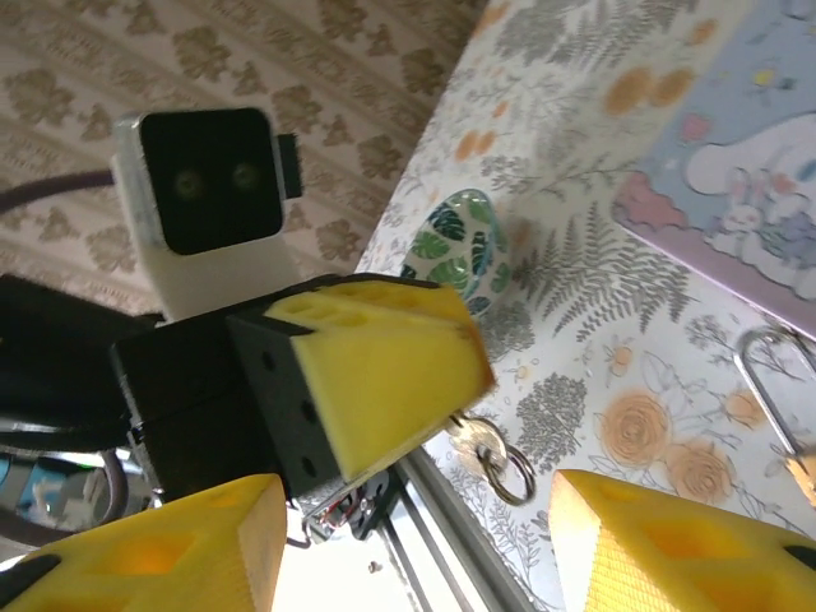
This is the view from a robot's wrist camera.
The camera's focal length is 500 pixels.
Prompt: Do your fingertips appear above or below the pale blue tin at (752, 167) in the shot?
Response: In the shot, the fingertips are below the pale blue tin at (752, 167).

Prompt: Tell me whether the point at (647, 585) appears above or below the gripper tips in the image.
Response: In the image, the point at (647, 585) is below the gripper tips.

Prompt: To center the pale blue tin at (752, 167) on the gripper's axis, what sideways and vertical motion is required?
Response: You'd move 12.6 cm right and 4.1 cm up.

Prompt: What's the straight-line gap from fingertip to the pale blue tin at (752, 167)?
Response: About 17.6 cm straight-line.

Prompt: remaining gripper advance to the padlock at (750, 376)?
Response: Close to 9.7 cm.

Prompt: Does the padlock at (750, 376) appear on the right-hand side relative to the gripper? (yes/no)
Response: yes

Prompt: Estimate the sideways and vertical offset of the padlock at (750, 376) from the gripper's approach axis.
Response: It's 13.6 cm right and 3.8 cm down in the gripper's frame.

